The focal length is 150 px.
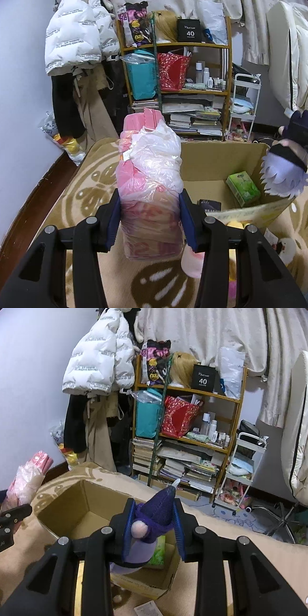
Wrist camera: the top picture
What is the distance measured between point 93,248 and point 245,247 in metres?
0.076

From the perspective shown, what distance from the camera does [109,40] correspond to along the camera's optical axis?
613mm

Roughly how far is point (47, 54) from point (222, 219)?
0.850 metres

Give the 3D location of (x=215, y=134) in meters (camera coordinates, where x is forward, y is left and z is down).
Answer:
(1.029, -0.465, -0.143)

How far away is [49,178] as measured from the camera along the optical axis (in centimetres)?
93.4

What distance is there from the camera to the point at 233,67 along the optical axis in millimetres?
713

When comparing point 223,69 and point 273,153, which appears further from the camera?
point 223,69

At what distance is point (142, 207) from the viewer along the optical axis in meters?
0.095

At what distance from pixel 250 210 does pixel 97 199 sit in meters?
0.317

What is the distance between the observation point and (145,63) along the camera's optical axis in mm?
739

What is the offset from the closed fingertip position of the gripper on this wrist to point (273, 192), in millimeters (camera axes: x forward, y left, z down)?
(9, -161, 15)

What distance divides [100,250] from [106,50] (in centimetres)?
89.7

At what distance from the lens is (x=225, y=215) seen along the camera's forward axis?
155 mm

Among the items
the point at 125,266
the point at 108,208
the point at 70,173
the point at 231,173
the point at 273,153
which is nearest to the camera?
the point at 108,208

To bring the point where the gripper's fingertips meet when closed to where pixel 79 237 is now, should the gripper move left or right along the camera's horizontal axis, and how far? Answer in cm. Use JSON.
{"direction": "left", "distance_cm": 3.4}

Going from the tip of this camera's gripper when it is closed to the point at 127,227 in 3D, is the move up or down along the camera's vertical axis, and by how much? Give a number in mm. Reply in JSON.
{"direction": "down", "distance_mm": 19}

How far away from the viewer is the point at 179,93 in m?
0.926

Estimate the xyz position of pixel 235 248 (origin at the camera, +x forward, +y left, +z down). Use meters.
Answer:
(0.062, -0.048, 0.054)

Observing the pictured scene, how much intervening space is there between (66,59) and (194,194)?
719 mm

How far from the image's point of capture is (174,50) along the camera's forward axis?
0.738 meters

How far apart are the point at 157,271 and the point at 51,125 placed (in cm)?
102.0

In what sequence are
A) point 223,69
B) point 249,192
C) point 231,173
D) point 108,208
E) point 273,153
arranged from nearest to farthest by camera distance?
point 108,208
point 273,153
point 249,192
point 231,173
point 223,69

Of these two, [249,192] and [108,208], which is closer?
[108,208]

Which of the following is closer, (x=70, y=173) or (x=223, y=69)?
(x=223, y=69)

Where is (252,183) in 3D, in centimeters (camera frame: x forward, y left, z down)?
(26.3, -21.5, 6.4)

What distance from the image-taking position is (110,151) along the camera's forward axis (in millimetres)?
481

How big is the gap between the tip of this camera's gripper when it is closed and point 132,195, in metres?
0.035
